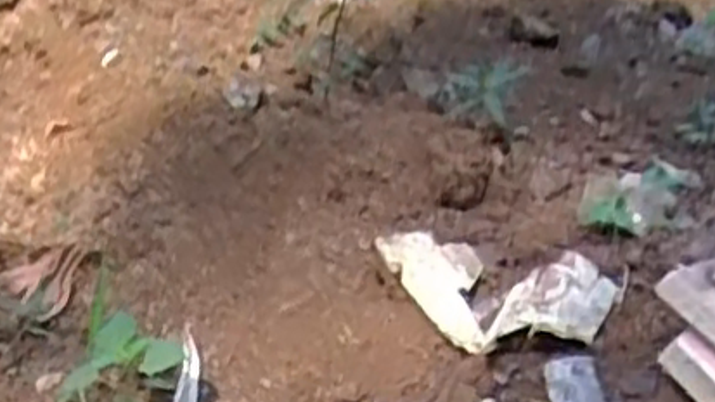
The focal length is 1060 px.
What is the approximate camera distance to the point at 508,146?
1143 millimetres

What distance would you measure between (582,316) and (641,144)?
29.3cm

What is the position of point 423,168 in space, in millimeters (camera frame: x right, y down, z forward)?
(68, -33, 1122)

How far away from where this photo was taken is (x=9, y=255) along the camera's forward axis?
4.175ft

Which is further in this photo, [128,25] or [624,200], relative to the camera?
[128,25]

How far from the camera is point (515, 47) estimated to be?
4.364ft

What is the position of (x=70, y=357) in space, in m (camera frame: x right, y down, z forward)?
(-0.308, 0.167, 1.104)

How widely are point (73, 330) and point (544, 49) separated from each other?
663 millimetres

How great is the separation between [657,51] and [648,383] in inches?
24.00

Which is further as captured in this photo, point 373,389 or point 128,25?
point 128,25

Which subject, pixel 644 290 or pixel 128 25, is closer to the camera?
pixel 644 290

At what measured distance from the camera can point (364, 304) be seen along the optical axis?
992 millimetres

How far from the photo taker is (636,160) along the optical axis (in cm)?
108.2

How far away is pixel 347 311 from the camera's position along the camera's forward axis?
0.994 meters

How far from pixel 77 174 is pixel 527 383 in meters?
0.753

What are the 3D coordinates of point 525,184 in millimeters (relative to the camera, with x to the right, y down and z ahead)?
(169, -16, 1093)

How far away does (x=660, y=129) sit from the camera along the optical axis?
1.144 m

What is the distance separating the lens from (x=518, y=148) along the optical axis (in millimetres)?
1151

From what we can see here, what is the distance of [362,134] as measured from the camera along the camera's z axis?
1164 mm

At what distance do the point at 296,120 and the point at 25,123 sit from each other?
52.5cm

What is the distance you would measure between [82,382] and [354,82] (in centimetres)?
58.6
